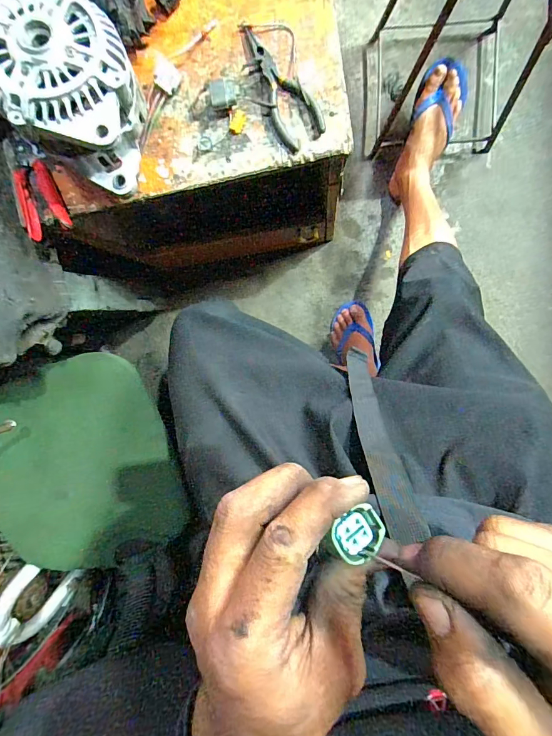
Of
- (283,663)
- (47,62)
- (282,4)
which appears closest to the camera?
(283,663)

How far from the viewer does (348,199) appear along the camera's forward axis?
3.021 ft

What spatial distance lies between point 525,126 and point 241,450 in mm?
991

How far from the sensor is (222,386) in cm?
44.6

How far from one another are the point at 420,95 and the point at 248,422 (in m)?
0.800

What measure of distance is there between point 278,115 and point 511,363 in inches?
15.67

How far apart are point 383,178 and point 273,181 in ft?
0.910

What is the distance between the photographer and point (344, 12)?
86.3cm

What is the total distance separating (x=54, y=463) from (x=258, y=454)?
1.904ft

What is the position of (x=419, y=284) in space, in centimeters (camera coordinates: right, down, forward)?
(20.5, -11.9, 54.0)

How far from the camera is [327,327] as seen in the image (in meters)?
0.957

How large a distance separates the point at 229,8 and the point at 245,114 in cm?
12.0

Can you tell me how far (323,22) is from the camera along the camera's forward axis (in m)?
0.433

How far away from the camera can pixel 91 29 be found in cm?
35.3

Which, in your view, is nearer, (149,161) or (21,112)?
(21,112)

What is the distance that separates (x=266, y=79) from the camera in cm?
44.3

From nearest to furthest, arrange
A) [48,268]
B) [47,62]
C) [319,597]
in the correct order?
[319,597]
[47,62]
[48,268]

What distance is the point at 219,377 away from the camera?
454mm

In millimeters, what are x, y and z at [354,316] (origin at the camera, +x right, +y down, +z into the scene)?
(189, -123, 915)

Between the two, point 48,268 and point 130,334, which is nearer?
point 48,268

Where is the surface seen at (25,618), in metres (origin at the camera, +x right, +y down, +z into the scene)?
(-0.519, 0.518, 0.785)

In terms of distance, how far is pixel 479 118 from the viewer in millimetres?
878

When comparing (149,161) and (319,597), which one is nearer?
(319,597)
